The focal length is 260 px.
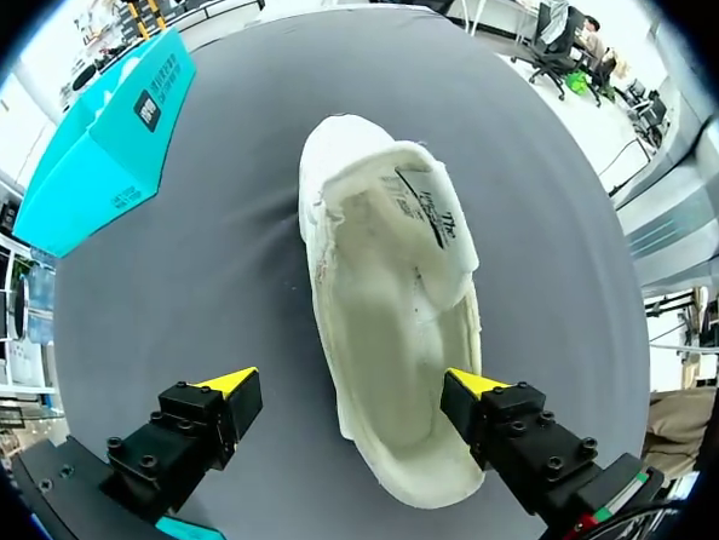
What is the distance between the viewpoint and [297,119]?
0.874 feet

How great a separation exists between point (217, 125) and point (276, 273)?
0.796 feet

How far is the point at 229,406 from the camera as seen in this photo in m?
0.072

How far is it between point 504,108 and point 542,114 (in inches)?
3.94

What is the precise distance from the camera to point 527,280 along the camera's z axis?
0.214 m

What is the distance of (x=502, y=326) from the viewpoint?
0.202m

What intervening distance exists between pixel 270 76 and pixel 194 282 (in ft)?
1.091

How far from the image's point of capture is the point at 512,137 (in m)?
0.270

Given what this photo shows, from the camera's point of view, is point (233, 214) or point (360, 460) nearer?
point (360, 460)

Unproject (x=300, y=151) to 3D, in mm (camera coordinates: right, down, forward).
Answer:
(-63, -128, 251)

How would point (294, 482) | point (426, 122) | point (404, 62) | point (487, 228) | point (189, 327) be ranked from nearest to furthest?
point (294, 482) → point (189, 327) → point (487, 228) → point (426, 122) → point (404, 62)

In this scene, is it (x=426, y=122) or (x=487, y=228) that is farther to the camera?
(x=426, y=122)

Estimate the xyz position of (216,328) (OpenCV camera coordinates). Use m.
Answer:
(-0.127, 0.052, 0.197)

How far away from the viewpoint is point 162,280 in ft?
0.682

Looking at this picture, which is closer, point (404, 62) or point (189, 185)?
point (189, 185)

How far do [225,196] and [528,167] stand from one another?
36.0cm

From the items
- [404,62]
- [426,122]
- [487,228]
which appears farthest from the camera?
[404,62]

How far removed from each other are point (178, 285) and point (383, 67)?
1.346 ft

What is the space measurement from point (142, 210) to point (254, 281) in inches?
8.15

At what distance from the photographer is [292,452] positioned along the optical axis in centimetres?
16.9

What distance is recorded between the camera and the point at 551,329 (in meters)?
0.200

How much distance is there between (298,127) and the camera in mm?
262

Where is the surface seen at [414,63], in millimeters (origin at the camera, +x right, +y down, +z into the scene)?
(94, -344, 316)
